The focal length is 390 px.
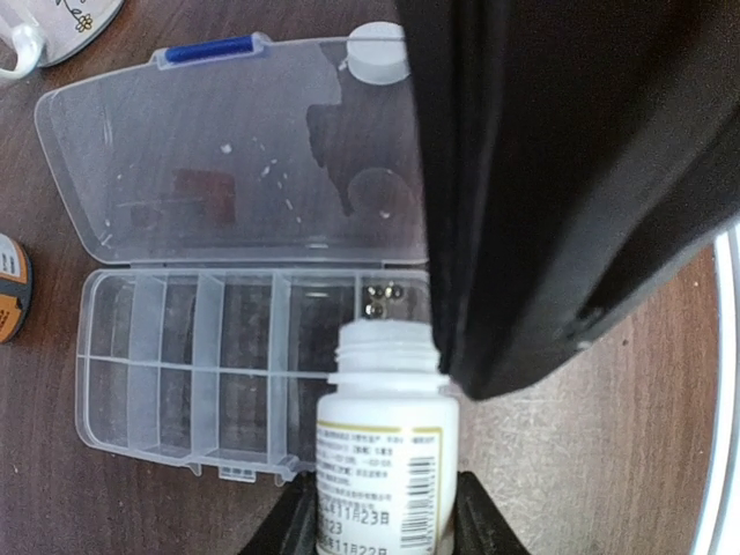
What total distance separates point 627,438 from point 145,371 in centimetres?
18.4

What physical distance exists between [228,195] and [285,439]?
81 millimetres

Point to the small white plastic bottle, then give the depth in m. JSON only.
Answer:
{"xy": [387, 445], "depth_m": 0.072}

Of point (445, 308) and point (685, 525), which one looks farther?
point (685, 525)

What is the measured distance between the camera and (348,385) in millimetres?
83

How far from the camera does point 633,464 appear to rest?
0.119 metres

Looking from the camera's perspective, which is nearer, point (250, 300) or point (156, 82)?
point (156, 82)

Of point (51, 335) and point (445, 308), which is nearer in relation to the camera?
point (445, 308)

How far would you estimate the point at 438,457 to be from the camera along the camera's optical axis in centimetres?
7.5

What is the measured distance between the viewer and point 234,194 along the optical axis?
4.50 inches

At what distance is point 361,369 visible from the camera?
0.273 feet

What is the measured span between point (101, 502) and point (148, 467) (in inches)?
1.33

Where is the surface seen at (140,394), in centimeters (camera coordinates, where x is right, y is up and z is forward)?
(-8.9, -3.9, 12.3)

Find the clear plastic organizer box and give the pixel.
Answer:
(174, 347)

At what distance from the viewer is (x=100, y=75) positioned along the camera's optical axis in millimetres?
156

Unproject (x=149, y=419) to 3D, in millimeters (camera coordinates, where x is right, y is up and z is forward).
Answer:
(-85, -48, 121)

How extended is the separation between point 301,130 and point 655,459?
0.174 meters

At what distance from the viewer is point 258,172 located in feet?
0.359

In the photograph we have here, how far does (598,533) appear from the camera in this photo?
11.4 centimetres
